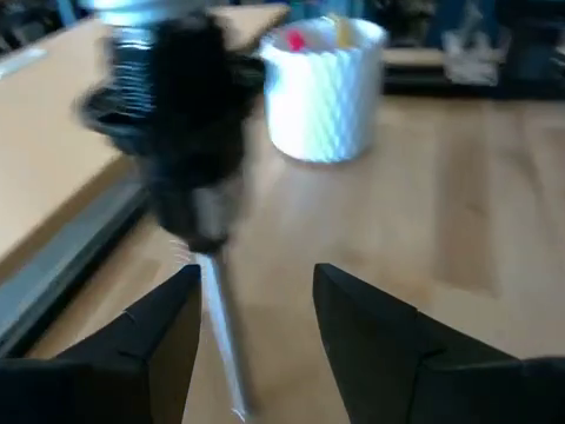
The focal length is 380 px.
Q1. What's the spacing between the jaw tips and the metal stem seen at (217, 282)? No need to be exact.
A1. 1 inch

